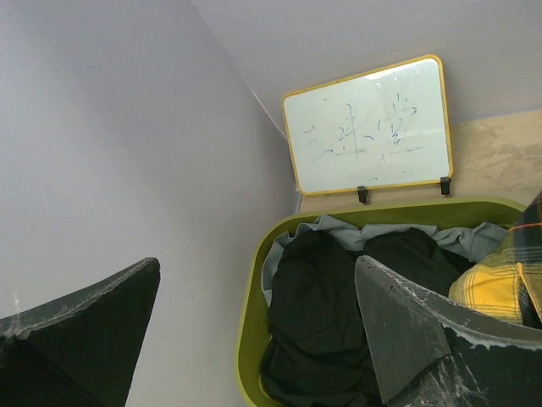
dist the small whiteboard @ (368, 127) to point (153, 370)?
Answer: about 52.1 centimeters
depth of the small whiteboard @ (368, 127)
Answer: about 60.5 centimeters
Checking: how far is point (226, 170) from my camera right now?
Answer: about 59.5 centimeters
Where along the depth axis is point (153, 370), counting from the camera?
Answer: about 43.0 centimeters
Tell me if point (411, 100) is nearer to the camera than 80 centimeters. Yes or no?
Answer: yes
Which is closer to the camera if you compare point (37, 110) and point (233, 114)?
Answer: point (37, 110)
